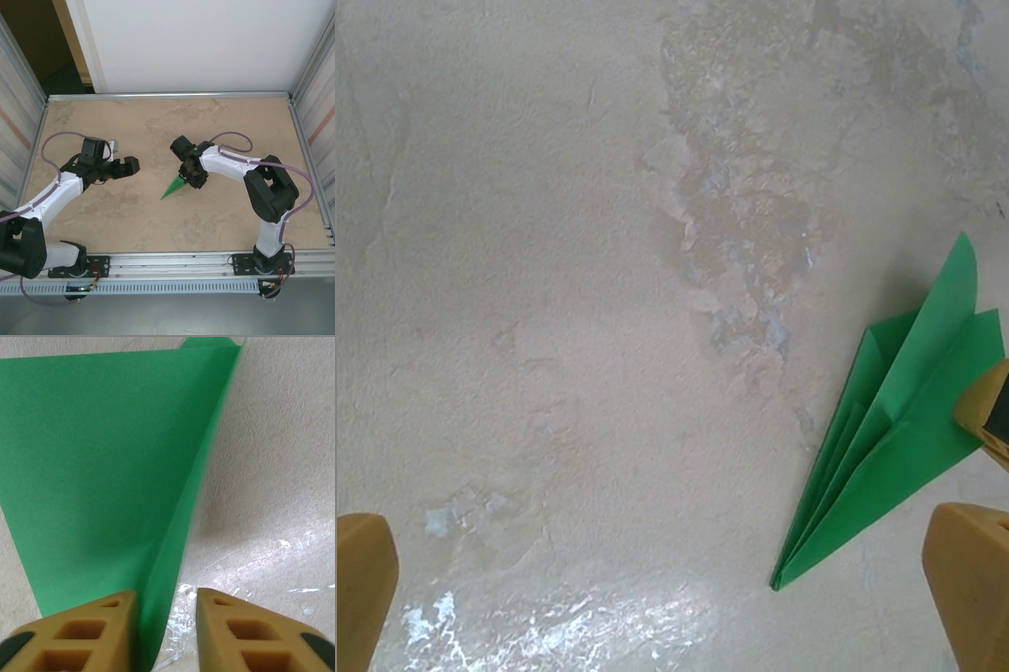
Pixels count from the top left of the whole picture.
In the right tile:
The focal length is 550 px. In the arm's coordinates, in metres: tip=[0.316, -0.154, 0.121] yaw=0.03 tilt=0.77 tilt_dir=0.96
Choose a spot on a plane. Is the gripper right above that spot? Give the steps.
Plane: pixel (901, 436)
Going straight down, the gripper lands at: (494, 469)
Error right in the image ≈ 0.195 m
Error up in the image ≈ 0.008 m
Image right, in the arm's axes = (cos(yaw), sin(yaw)) = (cos(0.03), sin(0.03)) = (1.000, 0.030)
Image up, in the arm's axes = (-sin(yaw), cos(yaw)) = (-0.030, 1.000)
Move = error right × image right + error up × image up = 0.195 × (1.000, 0.030) + 0.008 × (-0.030, 1.000) = (0.195, 0.014) m
Goal = tip + move = (0.316, -0.154) + (0.195, 0.014) = (0.511, -0.140) m
Distance to move = √(0.195² + 0.014²) = 0.196 m
Lined up (within 0.02 m)? 0.196 ≥ 0.02, so no
